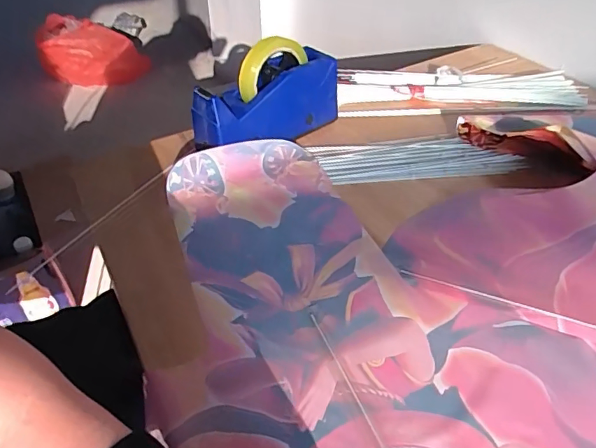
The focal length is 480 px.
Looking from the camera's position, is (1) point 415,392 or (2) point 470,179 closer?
(1) point 415,392

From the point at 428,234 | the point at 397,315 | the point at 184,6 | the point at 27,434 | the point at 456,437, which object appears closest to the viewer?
the point at 27,434

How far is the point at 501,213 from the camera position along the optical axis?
0.524 m

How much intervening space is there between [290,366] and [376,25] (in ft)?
4.192

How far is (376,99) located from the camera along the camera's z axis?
0.751 metres

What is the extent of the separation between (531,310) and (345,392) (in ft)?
0.598

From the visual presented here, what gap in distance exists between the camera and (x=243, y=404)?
38.4cm

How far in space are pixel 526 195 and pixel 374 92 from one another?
0.313 metres

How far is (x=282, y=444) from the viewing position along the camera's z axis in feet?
1.177

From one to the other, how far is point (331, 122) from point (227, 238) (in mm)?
264

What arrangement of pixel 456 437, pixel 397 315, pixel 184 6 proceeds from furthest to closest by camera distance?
pixel 184 6 → pixel 397 315 → pixel 456 437

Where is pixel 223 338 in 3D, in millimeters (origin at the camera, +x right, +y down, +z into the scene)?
(-66, 102, 430)

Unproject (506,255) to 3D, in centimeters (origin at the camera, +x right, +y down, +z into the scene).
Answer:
(20.6, 3.1, 47.5)

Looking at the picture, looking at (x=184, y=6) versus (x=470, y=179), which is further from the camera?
(x=184, y=6)

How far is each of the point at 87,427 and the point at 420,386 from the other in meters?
0.262

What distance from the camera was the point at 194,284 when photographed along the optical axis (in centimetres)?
48.0

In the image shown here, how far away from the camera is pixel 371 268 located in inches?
19.27

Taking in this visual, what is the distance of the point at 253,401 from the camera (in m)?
0.385

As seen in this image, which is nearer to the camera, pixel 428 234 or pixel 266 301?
pixel 266 301

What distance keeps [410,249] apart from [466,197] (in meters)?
0.115

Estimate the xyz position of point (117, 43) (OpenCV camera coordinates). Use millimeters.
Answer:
(-746, -743, 1990)

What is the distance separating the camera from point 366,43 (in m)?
1.529

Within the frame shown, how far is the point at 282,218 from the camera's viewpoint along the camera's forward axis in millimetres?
552
